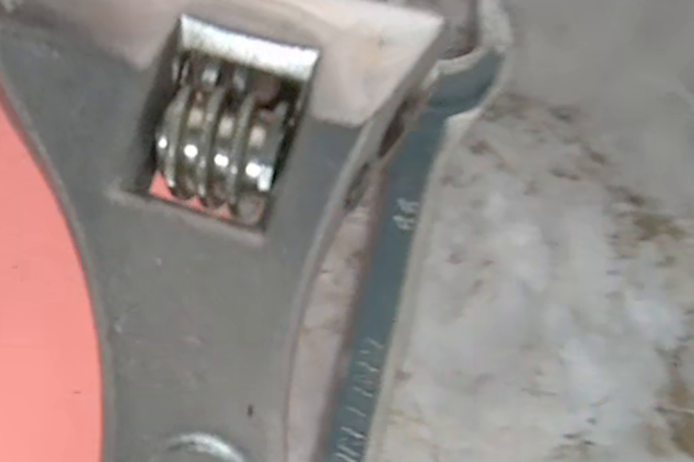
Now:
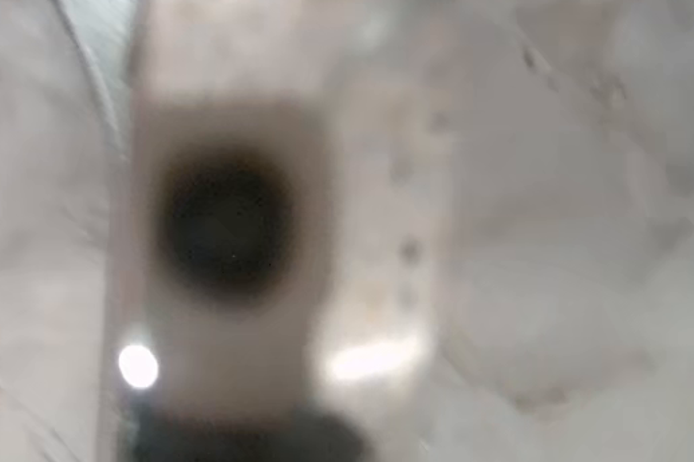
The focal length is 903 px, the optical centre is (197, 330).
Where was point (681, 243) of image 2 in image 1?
out of view
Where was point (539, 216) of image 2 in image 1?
out of view
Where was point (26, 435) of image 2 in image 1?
out of view
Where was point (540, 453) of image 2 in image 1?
out of view
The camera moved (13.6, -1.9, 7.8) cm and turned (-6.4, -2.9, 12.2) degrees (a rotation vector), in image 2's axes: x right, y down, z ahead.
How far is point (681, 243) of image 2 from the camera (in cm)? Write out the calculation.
Match in image 1: out of view, so can't triangulate
Depth ≈ 19.2 cm
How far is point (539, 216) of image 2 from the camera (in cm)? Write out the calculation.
Match in image 1: out of view, so can't triangulate
Depth ≈ 19.1 cm
